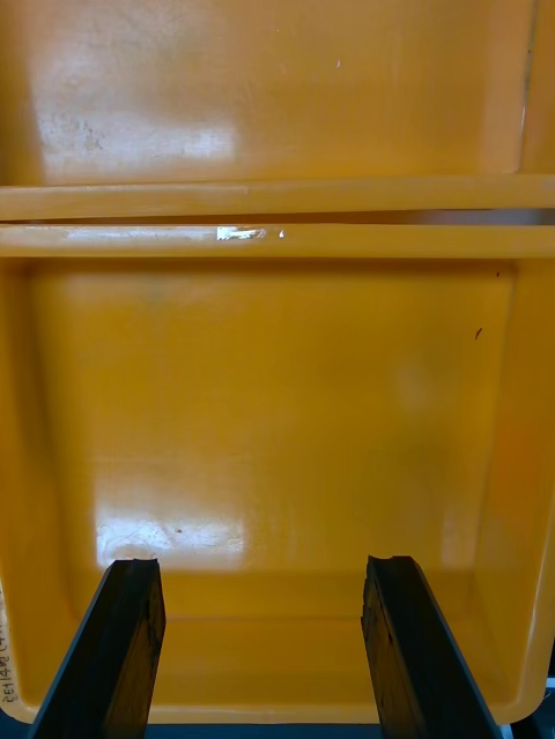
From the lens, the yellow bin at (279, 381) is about 0.296 m away.
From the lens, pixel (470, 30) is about 0.245 m away.
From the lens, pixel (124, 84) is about 0.253 m away.
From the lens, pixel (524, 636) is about 0.275 m away.
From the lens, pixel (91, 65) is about 0.251 m away.
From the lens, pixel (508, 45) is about 0.247 m away.
